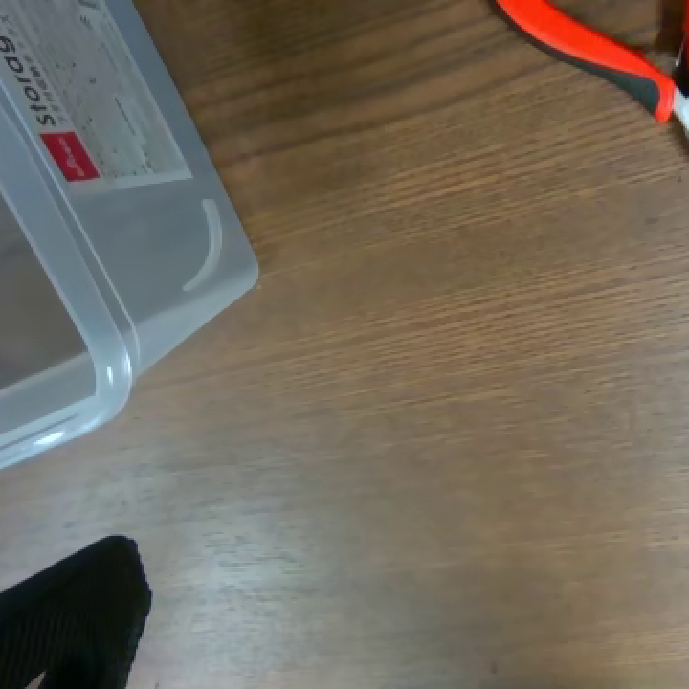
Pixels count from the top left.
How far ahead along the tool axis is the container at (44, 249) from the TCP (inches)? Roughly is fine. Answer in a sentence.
Ignoring sideways offset, the container at (44, 249) is ahead of the fingertips along the gripper's axis by 2 in.
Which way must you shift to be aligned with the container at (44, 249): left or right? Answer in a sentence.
With the gripper as reference, the container at (44, 249) sits to the left.
